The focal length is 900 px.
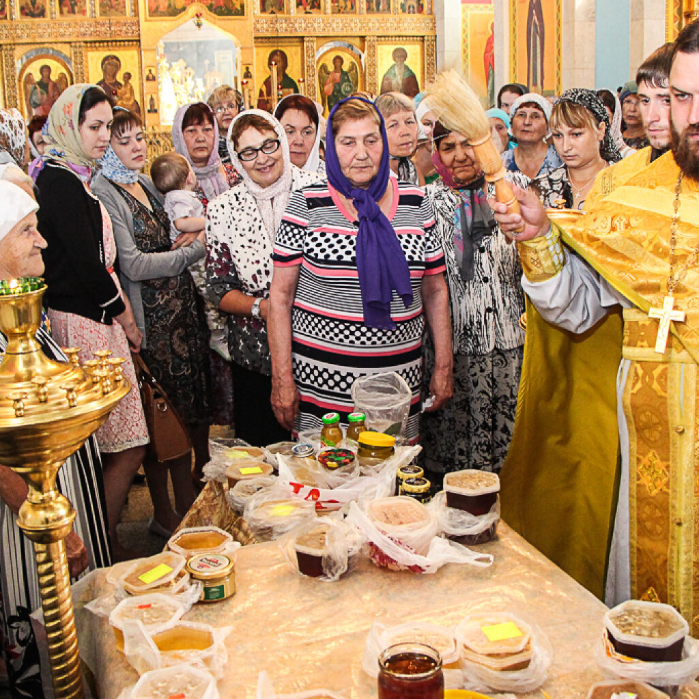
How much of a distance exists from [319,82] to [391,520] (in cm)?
1492

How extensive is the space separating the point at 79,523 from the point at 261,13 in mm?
14393

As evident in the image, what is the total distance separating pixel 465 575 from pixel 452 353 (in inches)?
66.8

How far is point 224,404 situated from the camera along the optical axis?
4371mm

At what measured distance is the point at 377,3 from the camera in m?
16.0

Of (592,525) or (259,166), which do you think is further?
(259,166)

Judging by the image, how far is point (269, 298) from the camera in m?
3.30

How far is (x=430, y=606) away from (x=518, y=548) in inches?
12.5

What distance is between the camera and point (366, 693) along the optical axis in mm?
1542

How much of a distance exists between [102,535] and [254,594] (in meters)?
0.97

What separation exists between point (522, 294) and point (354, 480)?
165 cm

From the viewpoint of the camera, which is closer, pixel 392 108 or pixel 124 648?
pixel 124 648

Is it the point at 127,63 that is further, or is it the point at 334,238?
the point at 127,63

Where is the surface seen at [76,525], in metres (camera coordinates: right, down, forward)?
(-0.78, 0.50, 2.56)

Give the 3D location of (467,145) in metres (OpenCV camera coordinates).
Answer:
(0.47, -0.82, 3.57)

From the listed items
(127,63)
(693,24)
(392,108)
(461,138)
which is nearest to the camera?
(693,24)

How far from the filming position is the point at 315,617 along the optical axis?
1.78 metres

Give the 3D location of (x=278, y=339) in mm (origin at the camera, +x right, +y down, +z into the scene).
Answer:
(-257, -36, 3232)

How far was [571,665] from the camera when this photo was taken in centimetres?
159

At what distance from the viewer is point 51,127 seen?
12.4 ft

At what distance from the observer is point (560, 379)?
2745 millimetres

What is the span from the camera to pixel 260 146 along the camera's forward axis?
12.2 feet

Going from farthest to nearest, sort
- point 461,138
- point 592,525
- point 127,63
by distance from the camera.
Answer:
point 127,63, point 461,138, point 592,525
